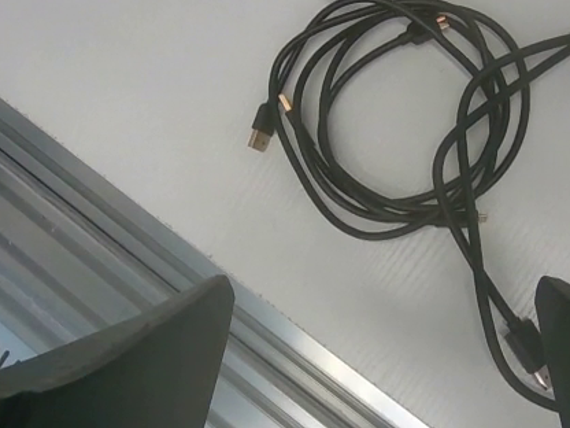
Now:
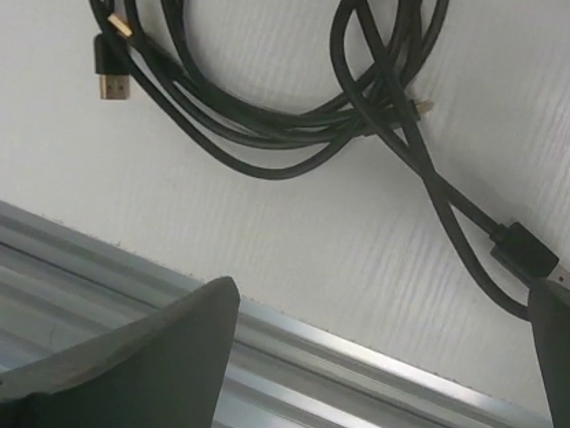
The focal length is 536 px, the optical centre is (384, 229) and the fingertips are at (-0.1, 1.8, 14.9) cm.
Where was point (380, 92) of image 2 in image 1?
[457, 198]
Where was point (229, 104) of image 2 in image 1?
[341, 176]
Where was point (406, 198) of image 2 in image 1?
[452, 280]
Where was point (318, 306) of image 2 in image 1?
[355, 348]
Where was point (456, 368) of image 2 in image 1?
out of view
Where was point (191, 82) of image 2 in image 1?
[318, 154]
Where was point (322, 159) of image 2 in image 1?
[399, 234]
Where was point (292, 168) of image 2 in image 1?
[374, 233]
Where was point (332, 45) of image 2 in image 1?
[436, 157]
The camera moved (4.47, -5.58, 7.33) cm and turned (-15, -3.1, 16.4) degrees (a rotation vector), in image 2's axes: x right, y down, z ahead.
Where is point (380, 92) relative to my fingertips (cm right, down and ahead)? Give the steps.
In image 1: (457, 198)
Lens distortion: small
Corrected for the turn = (457, 198) rotated by (15, 3.1, -16.4) degrees = (458, 27)
Disparity in x = 458 - 380 = 78 px
Pixels from centre = 458 - 384 = 74 px
Depth = (focal length * move right - pixels from centre * move ahead) / disparity = (536 * 4.47 - 74 * 7.33) / 78 = (2395.92 - 542.42) / 78 = 1853.5 / 78 = 23.8 cm
Right of the camera = (x - centre x) * depth / focal length = (380 - 384) * 23.8 / 536 = -0.2 cm
Down from the camera = (y - centre y) * depth / focal length = (92 - 229) * 23.8 / 536 = -6.1 cm
From the fingertips = (right, down, depth) - fingertips = (-0.2, -6.1, 23.8) - (-0.1, 1.8, 14.9) = (-0.1, -7.9, 8.9) cm
Is that point where the fingertips would close? no
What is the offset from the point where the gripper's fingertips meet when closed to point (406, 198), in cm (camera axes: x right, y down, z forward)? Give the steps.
In image 1: (452, 280)
Lens distortion: small
Corrected for the turn = (452, 280) rotated by (15, 3.1, -16.4) degrees = (474, 114)
Disparity in y = 114 - 198 = -84 px
Pixels from centre = 114 - 229 = -115 px
Depth = (focal length * move down - pixels from centre * move ahead) / disparity = (536 * (-5.58) - (-115) * 7.33) / (-84) = (-2990.88 - (-842.95)) / (-84) = -2147.93 / (-84) = 25.6 cm
Right of the camera = (x - centre x) * depth / focal length = (406 - 384) * 25.6 / 536 = 1.1 cm
Down from the camera = (y - centre y) * depth / focal length = (198 - 229) * 25.6 / 536 = -1.5 cm
From the fingertips = (right, down, depth) - fingertips = (1.1, -1.5, 25.6) - (-0.1, 1.8, 14.9) = (1.2, -3.3, 10.7) cm
Is that point where the fingertips would close? no
